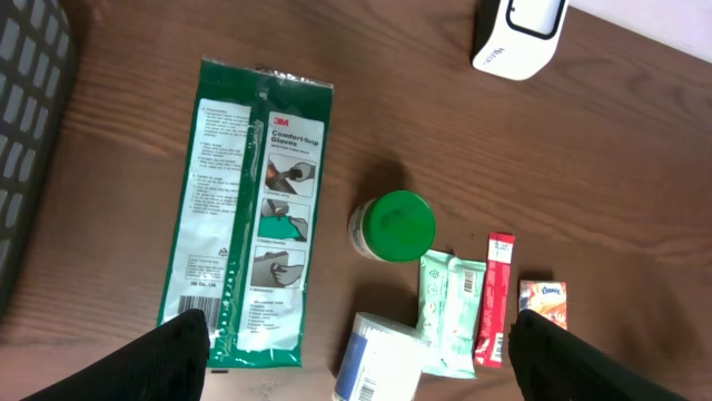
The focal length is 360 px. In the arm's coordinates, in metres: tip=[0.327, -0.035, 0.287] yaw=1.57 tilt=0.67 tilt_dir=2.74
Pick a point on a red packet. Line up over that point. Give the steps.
Red packet: pixel (491, 338)
Spot straight below the gripper: (275, 274)
Error right in the image ≈ 0.248 m
Error up in the image ≈ -0.076 m
Image right, in the arm's axes = (cos(yaw), sin(yaw)) = (cos(1.57), sin(1.57)) = (0.001, 1.000)
Image up, in the arm's axes = (-sin(yaw), cos(yaw)) = (-1.000, 0.001)
Move = error right × image right + error up × image up = 0.248 × (0.001, 1.000) + (-0.076) × (-1.000, 0.001) = (0.076, 0.248) m
New position = tip + move = (0.327, -0.035) + (0.076, 0.248) = (0.403, 0.213) m
Length of the move = √(0.076² + 0.248²) = 0.259 m
Lined up before moving (within 0.02 m)? 0.259 ≥ 0.02, so no
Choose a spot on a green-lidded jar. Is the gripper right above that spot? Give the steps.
Green-lidded jar: pixel (392, 222)
Spot straight below the gripper: (275, 274)
Error right in the image ≈ 0.097 m
Error up in the image ≈ 0.049 m
Image right, in the arm's axes = (cos(yaw), sin(yaw)) = (cos(1.57), sin(1.57)) = (0.001, 1.000)
Image up, in the arm's axes = (-sin(yaw), cos(yaw)) = (-1.000, 0.001)
Move = error right × image right + error up × image up = 0.097 × (0.001, 1.000) + 0.049 × (-1.000, 0.001) = (-0.049, 0.097) m
New position = tip + move = (0.327, -0.035) + (-0.049, 0.097) = (0.278, 0.062) m
Length of the move = √((-0.049)² + 0.097²) = 0.109 m
Lined up (within 0.02 m)? 0.109 ≥ 0.02, so no
